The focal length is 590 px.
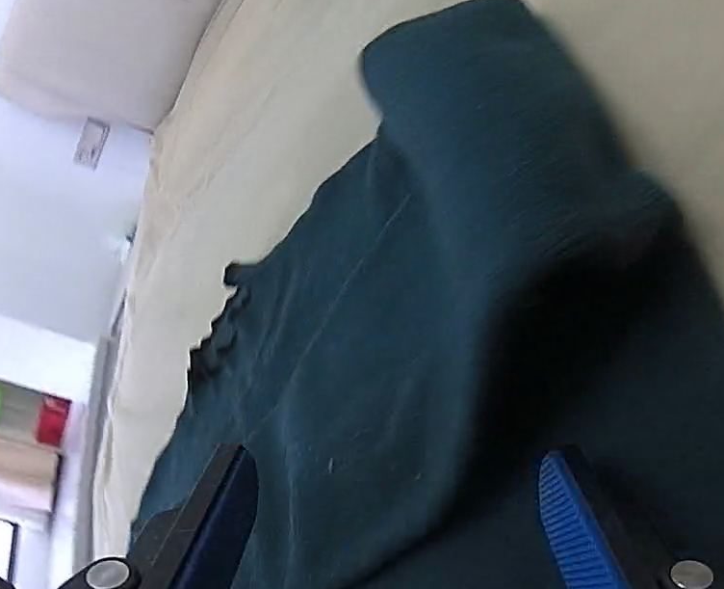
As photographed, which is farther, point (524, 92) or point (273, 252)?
point (273, 252)

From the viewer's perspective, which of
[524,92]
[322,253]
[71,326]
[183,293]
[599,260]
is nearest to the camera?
[599,260]

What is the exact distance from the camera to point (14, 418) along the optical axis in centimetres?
249.4

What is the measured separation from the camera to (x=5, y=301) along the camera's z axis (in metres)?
2.117

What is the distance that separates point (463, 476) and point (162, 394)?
424 mm

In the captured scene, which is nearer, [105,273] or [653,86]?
[653,86]

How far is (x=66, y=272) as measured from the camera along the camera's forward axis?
2281 millimetres

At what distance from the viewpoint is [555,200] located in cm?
12.7

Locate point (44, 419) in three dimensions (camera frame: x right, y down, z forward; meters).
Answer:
(-1.520, 0.583, 2.527)

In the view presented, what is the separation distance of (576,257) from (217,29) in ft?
4.837

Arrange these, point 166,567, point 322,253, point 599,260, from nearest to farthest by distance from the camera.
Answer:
1. point 166,567
2. point 599,260
3. point 322,253

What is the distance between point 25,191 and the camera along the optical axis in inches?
83.81

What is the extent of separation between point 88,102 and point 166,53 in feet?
1.180

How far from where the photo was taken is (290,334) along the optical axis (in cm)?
28.8

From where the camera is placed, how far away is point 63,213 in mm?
2234

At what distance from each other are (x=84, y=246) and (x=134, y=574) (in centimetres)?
253.6

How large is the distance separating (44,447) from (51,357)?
58.8cm

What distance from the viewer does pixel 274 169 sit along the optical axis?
420 millimetres

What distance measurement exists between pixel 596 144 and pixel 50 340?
97.81 inches

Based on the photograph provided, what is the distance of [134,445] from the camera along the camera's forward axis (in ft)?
1.877

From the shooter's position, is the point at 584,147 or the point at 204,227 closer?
the point at 584,147

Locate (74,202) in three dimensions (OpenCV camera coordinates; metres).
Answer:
(-1.173, -0.376, 2.224)

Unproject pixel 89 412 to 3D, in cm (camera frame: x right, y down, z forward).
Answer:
(-93.9, 39.4, 187.4)
